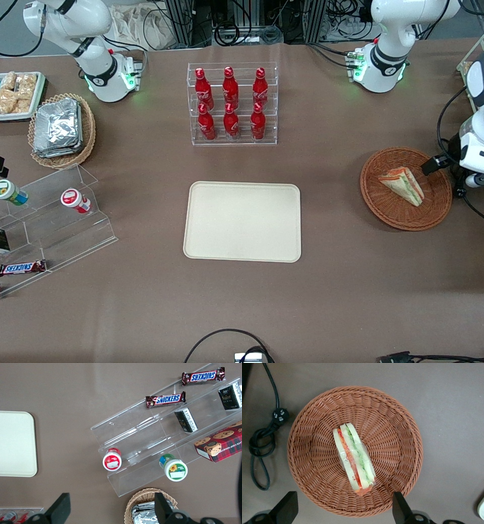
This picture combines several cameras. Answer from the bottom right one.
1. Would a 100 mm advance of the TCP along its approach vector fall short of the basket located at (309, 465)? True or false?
True
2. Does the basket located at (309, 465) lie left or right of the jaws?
Left
